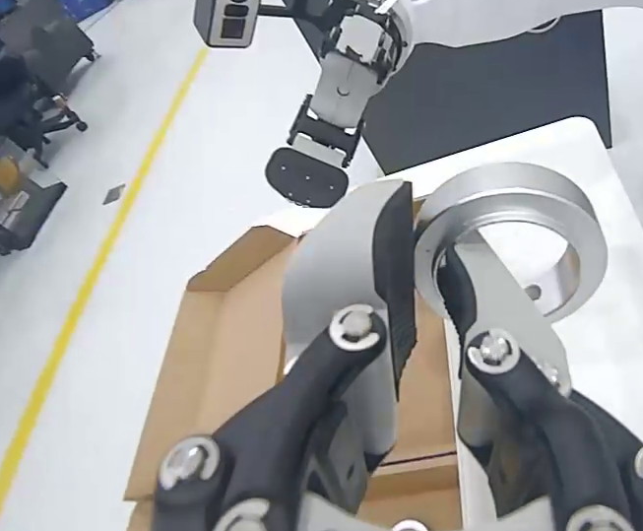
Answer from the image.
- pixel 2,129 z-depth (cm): 348.2
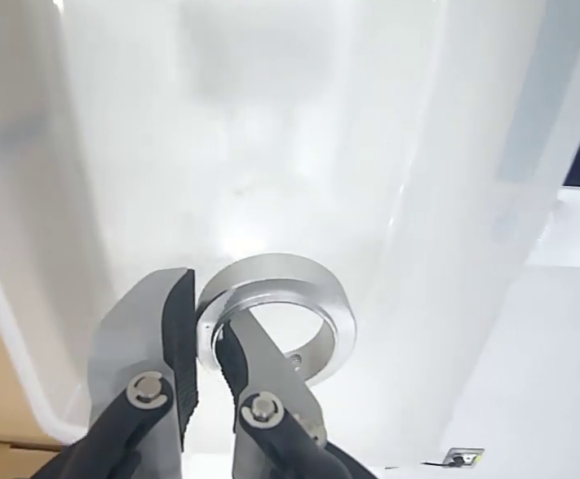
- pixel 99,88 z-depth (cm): 19.2
